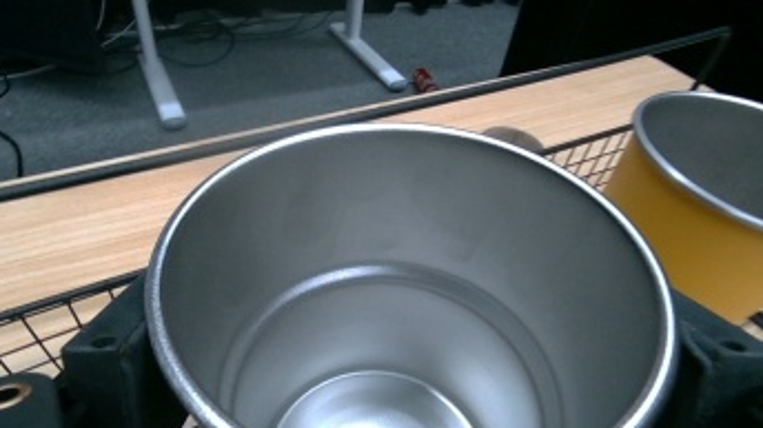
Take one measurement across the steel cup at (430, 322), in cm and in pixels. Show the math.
True size ≈ 7.1 cm
Endpoints: (147, 322), (675, 322)
Apparent size = 675 - 147 = 528 px
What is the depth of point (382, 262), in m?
0.118
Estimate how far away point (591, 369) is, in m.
0.084
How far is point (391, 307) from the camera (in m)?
0.128
